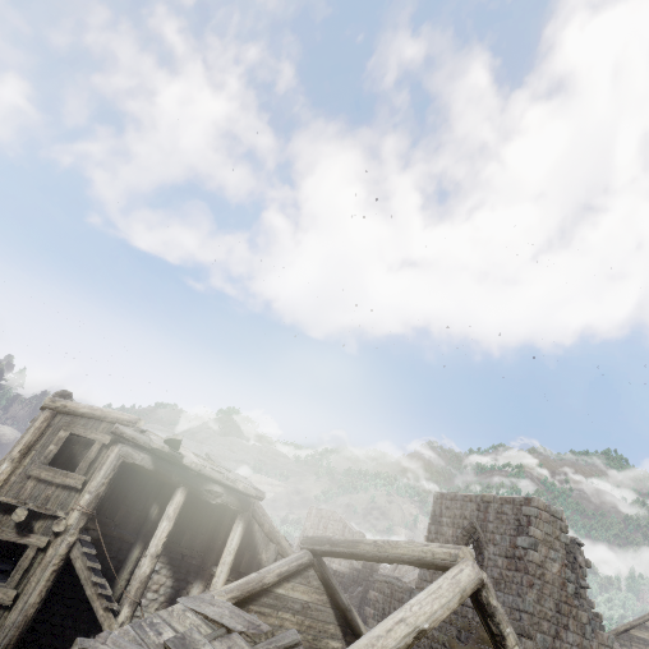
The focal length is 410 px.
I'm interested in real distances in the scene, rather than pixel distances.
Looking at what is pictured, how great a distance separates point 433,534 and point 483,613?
1431 centimetres

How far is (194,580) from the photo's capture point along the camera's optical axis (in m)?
14.0

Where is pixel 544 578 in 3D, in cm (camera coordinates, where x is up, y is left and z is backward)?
(-981, -842, -1479)

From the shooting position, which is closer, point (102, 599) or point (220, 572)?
point (102, 599)

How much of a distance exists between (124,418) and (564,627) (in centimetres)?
1741

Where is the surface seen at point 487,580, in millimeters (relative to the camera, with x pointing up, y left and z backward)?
(-4347, -2736, -6530)

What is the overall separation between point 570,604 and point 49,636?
17.8 meters

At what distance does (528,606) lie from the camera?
45.9 feet

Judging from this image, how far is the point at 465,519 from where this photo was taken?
718 inches

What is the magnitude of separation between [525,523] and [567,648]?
4.41m

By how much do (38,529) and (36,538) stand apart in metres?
0.22

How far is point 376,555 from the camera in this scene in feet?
26.9

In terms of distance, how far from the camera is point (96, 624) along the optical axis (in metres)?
12.2

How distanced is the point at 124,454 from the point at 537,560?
1511 centimetres

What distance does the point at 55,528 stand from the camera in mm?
10705

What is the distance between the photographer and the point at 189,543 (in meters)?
14.3

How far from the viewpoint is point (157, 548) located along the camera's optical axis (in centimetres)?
1177

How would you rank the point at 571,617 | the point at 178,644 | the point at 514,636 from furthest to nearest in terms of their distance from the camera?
the point at 571,617 → the point at 514,636 → the point at 178,644

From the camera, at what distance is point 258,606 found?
8.83m

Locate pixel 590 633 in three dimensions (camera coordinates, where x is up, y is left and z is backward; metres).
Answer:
(-12.14, -10.38, -14.92)

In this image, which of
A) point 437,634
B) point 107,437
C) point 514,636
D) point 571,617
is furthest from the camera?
point 437,634

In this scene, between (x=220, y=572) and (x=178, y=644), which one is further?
(x=220, y=572)

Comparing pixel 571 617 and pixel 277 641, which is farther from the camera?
pixel 571 617
